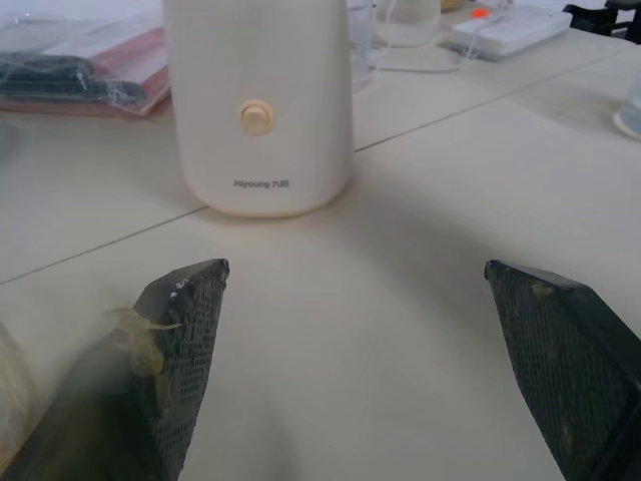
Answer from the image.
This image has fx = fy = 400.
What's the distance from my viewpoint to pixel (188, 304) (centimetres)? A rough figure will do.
7 cm
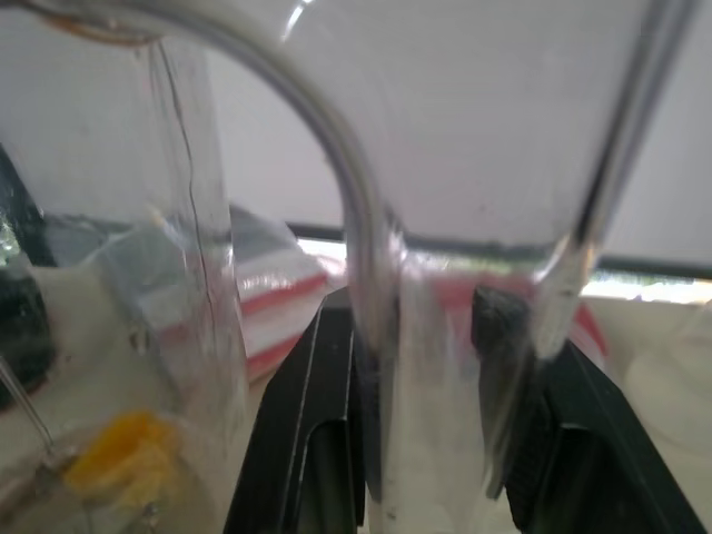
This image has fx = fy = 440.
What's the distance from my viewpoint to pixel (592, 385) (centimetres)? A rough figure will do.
7 cm
